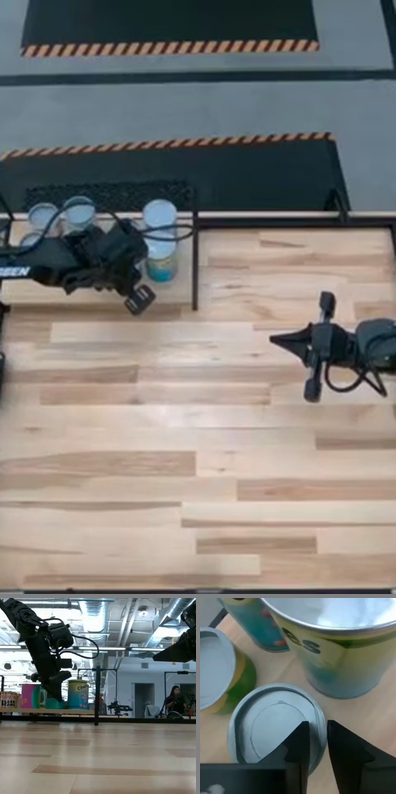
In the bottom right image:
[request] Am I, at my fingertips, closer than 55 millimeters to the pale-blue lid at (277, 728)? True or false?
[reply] True.
